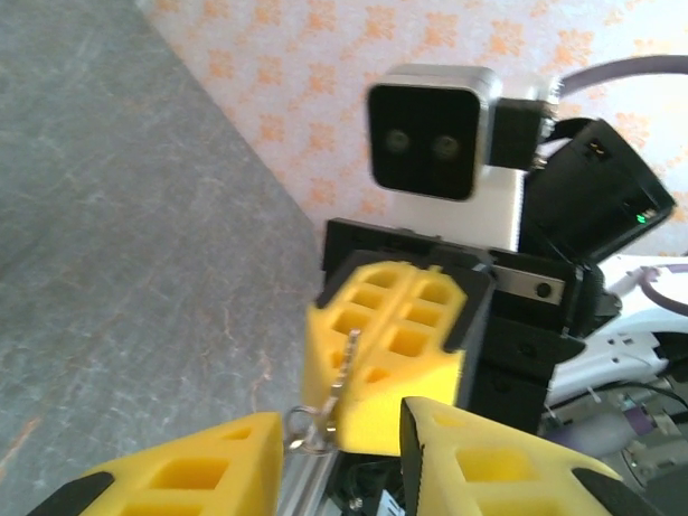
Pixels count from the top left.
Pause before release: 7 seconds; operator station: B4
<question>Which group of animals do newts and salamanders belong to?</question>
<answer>Newts and salamanders are amphibians.</answer>
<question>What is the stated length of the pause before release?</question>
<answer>The stated pause before release is 7 seconds.</answer>
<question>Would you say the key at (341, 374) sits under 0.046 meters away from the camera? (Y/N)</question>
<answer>N</answer>
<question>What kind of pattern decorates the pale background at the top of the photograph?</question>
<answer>An orange floral pattern</answer>
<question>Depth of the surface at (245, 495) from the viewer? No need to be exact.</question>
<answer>0.06 meters</answer>
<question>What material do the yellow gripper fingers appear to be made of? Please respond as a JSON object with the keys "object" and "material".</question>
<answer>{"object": "yellow gripper fingers", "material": "plastic"}</answer>
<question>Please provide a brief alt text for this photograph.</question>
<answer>Robot grippers above a grey surface</answer>
